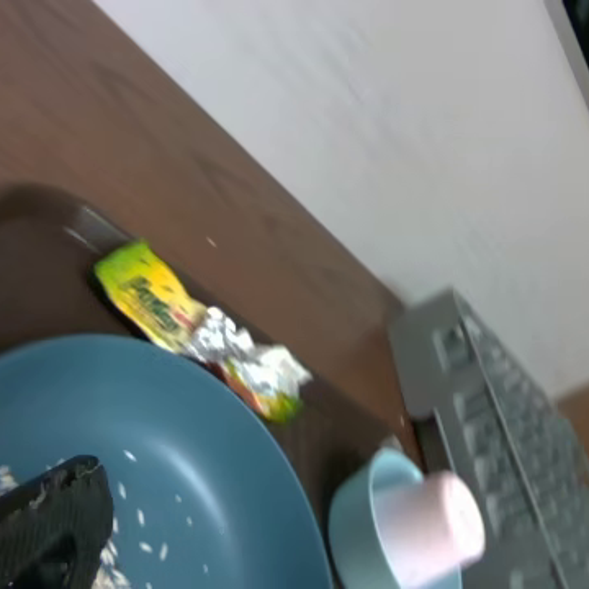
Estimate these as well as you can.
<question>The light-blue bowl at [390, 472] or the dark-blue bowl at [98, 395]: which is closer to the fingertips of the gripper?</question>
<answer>the dark-blue bowl</answer>
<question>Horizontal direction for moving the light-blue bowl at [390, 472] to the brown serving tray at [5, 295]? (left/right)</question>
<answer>left</answer>
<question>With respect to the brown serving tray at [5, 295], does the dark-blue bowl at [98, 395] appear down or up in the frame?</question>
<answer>down</answer>
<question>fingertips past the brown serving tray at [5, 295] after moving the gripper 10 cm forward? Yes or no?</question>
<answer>no</answer>
